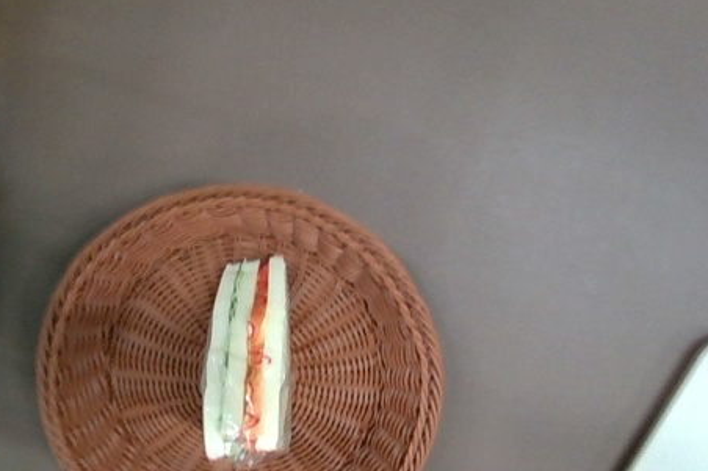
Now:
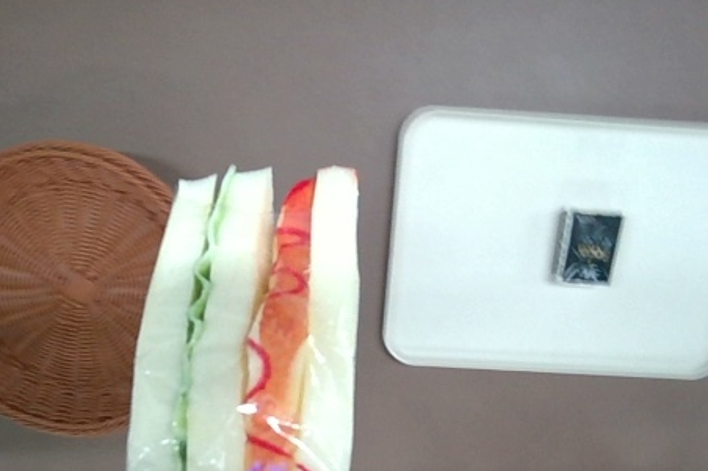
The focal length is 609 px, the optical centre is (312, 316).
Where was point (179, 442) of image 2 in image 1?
moved
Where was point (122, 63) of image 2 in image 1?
[418, 132]
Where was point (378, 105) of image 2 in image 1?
[687, 304]
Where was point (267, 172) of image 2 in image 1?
moved
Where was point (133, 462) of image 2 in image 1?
moved
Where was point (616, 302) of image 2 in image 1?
out of view
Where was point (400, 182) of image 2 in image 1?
[670, 400]
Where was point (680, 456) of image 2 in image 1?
out of view
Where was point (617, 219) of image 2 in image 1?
out of view
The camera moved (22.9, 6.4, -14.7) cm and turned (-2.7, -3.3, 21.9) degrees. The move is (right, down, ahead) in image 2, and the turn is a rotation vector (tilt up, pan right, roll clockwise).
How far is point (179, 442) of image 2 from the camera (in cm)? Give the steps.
In image 1: it moved, so can't triangulate
Depth by eye ≈ 13.1 cm
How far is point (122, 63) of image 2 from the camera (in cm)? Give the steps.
In image 1: (418, 132)
Lens distortion: small
Corrected for the turn = (418, 132) rotated by (2.7, 3.3, -21.9) degrees = (372, 65)
Parallax in x = 372 - 122 = 250 px
Pixels from centre = 372 - 312 = 60 px
Depth = (focal length * move right - pixels from centre * move ahead) / parallax = (609 * 22.9 - 60 * (-14.7)) / 250 = (13946.1 - (-882)) / 250 = 14828.1 / 250 = 59.3 cm
